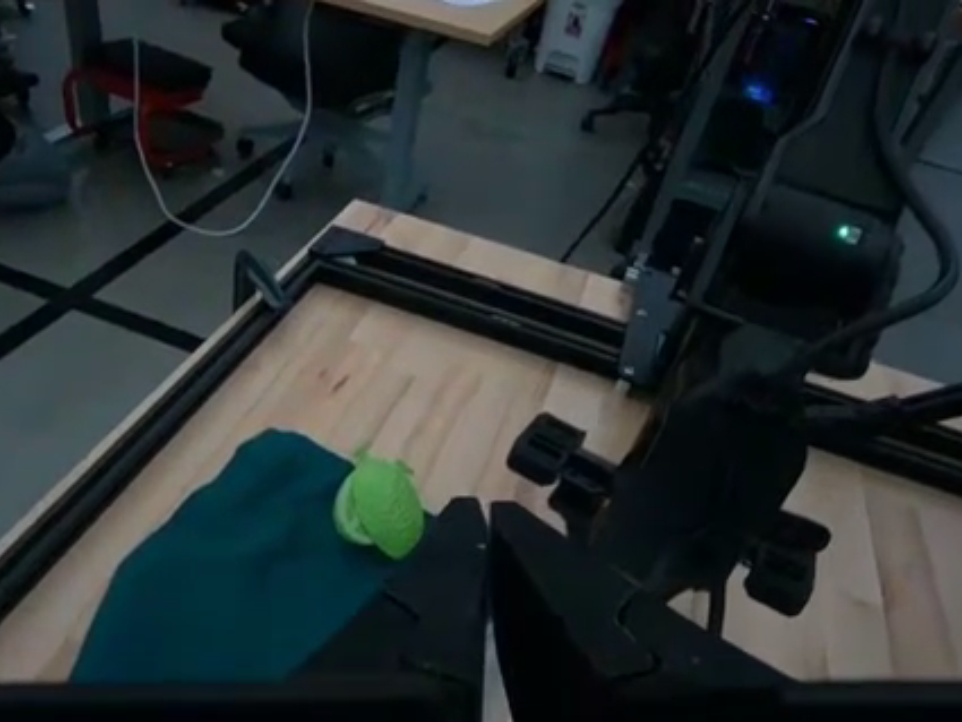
Horizontal alignment with the light green toy at (379, 512) requires moving which way, left or right?
Left
Determine if the end effector, advanced 800 mm along its pointing direction, would still be short of the light green toy at (379, 512). Reply YES or NO.
NO
